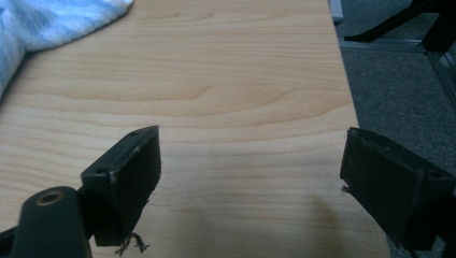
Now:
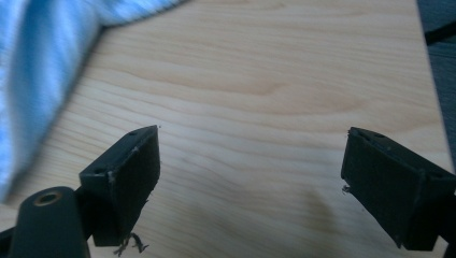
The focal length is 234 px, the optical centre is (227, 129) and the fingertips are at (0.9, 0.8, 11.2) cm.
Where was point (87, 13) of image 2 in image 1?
[4, 38]
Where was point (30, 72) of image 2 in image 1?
out of view
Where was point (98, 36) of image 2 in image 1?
[22, 61]
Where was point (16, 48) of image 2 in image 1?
out of view
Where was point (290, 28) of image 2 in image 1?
[218, 34]
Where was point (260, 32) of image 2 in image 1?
[190, 41]
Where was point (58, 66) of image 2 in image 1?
out of view
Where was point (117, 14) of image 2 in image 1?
[43, 38]
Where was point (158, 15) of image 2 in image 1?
[89, 36]
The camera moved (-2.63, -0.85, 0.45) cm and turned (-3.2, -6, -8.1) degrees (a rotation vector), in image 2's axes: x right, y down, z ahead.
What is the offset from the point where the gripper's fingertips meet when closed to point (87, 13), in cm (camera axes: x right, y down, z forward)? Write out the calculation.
Same point in image 1: (4, 38)
Lens distortion: small
Without the rotation = (4, 38) rotated by (3.2, 6, 8.1) degrees = (56, 4)
Parallax in x = 56 - 87 = -31 px
Pixels from centre = 56 - 227 = -171 px
Depth = (focal length · move right - pixels from centre · move ahead) / parallax = (234 · (-2.63) - (-171) · 0.45) / (-31) = (-615.42 - (-76.95)) / (-31) = -538.47 / (-31) = 17.4 cm
Right of the camera = (x - centre x) · depth / focal length = (87 - 227) · 17.4 / 234 = -10.4 cm
Down from the camera = (y - centre y) · depth / focal length = (13 - 129) · 17.4 / 234 = -8.6 cm
Offset = (right, down, depth) - fingertips = (-10.4, -8.6, 17.4) - (0.9, 0.8, 11.2) = (-11.3, -9.4, 6.2) cm
Is that point where the fingertips would close? no
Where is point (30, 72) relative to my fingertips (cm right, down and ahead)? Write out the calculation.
Same point in image 1: out of view, so can't triangulate
Depth ≈ 14.6 cm
Right of the camera = (x - centre x) · depth / focal length = (30 - 227) · 14.6 / 234 = -12.3 cm
Down from the camera = (y - centre y) · depth / focal length = (72 - 129) · 14.6 / 234 = -3.6 cm
Offset = (right, down, depth) - fingertips = (-12.3, -3.6, 14.6) - (0.9, 0.8, 11.2) = (-13.2, -4.4, 3.4) cm
Is that point where the fingertips would close? no
